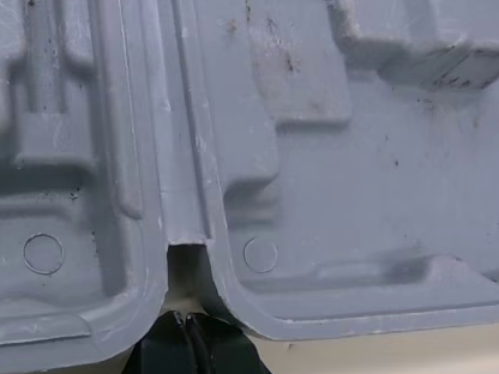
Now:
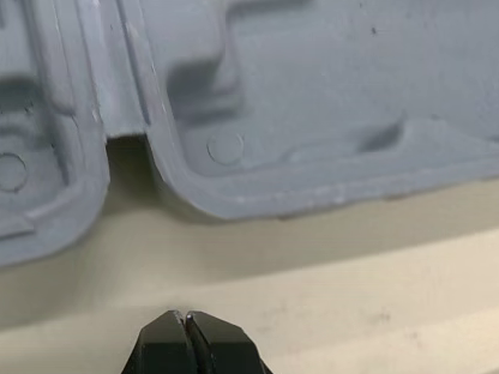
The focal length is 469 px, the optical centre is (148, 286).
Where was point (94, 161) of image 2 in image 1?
moved
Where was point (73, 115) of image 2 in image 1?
moved
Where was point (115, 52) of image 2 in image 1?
moved
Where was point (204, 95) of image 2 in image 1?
moved
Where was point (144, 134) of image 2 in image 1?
moved
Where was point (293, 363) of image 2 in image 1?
out of view
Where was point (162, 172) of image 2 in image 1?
moved
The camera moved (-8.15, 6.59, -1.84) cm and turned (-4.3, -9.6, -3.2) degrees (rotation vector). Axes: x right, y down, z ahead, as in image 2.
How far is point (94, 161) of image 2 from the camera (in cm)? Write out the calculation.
Same point in image 1: it moved, so can't triangulate
Estimated depth ≈ 7.9 cm
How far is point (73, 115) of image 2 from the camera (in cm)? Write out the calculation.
Same point in image 1: it moved, so can't triangulate
Estimated depth ≈ 8.0 cm
